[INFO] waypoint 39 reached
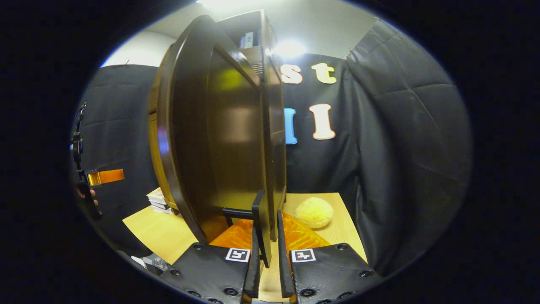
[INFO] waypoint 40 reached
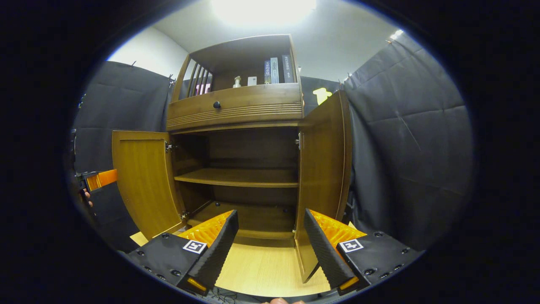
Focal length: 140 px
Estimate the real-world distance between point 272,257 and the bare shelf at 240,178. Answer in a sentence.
distance from point 272,257 to the bare shelf at 240,178 is roughly 420 millimetres

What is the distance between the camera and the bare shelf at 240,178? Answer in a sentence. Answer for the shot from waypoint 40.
Judging by eye, the bare shelf at 240,178 is 504 millimetres from the camera.

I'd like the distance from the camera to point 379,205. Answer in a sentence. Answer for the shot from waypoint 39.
The camera depth at point 379,205 is 587 millimetres.

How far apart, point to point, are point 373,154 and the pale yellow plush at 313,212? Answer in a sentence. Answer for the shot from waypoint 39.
The vector from point 373,154 to the pale yellow plush at 313,212 has a length of 605 millimetres.

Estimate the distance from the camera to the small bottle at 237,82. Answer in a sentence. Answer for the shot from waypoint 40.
Seen from the camera, the small bottle at 237,82 lies at a depth of 592 millimetres.

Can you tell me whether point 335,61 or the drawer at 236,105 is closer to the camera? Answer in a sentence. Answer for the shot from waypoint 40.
Out of point 335,61 and the drawer at 236,105, closest to the camera is the drawer at 236,105.

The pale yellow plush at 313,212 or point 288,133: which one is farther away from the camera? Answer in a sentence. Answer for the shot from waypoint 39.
Seen from the camera, of the pale yellow plush at 313,212 and point 288,133 the further one is point 288,133.

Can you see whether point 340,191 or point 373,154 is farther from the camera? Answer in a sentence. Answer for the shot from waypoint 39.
Measured from the camera, the farther of point 340,191 and point 373,154 is point 340,191.

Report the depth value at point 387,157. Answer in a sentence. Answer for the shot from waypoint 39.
The depth of point 387,157 is 579 millimetres.

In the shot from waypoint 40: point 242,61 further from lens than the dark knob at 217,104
Yes

